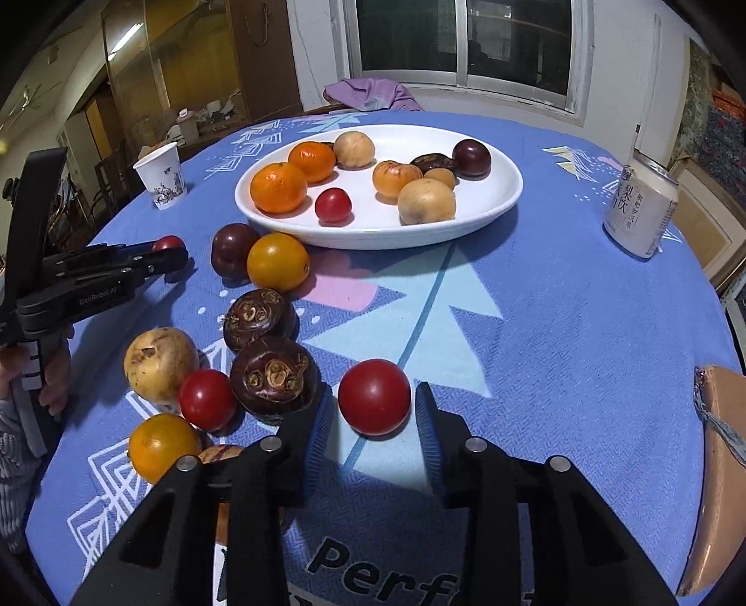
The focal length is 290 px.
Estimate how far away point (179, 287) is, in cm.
19.4
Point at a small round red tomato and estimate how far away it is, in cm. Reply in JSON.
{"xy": [374, 396], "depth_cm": 10.6}
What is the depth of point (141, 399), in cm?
13.4
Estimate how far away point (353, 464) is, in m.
0.11
